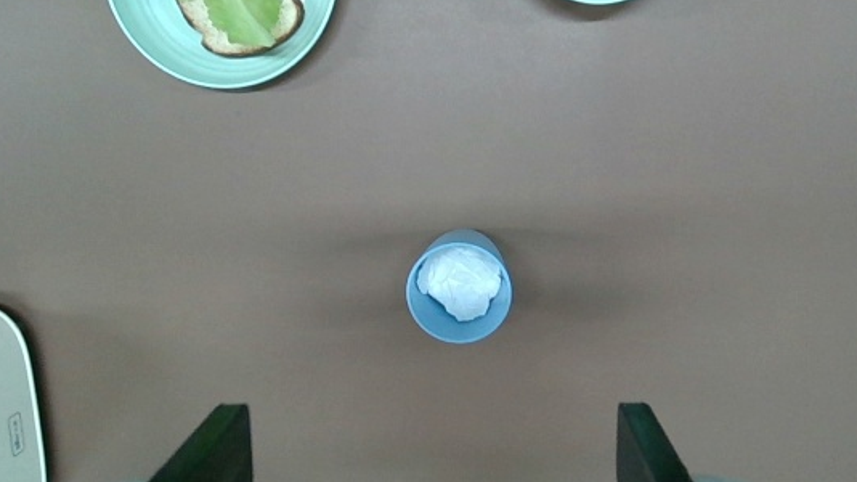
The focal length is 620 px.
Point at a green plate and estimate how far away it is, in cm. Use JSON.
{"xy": [146, 13], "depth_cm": 53.4}
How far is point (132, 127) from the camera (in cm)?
55.9
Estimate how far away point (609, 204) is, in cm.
55.7
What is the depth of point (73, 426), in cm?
60.3
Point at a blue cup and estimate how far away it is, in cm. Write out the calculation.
Pixel: (429, 312)
Edge pixels: (422, 328), (498, 252)
Apparent size = √((498 - 422)² + (328 - 252)²) = 107 px
Real size ≈ 8.5 cm
Depth = focal length × real size / apparent size = 620 × 8.5 / 107 = 49.3 cm
